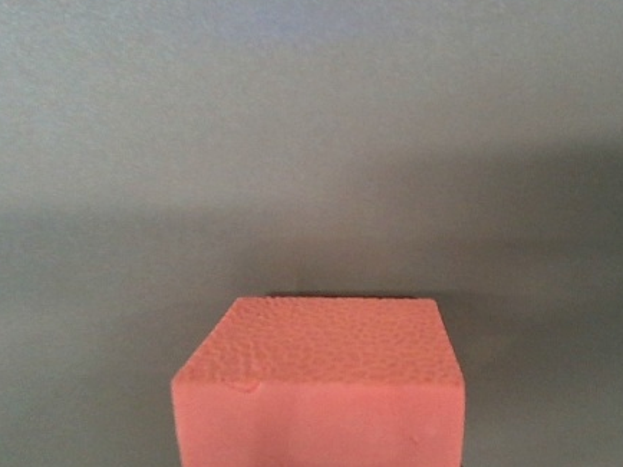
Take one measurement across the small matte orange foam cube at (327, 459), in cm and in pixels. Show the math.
Real size: about 5.7 cm
Edges: (181, 459), (460, 459)
Apparent size = 460 - 181 = 279 px
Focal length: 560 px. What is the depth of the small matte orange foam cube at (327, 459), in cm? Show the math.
Distance = focal length * real size / apparent size = 560 * 5.7 / 279 = 11.4 cm
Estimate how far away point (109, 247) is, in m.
0.164
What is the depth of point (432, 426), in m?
0.111
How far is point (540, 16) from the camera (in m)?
0.148
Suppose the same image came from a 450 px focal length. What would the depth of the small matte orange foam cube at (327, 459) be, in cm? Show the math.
Distance = focal length * real size / apparent size = 450 * 5.7 / 279 = 9.2 cm
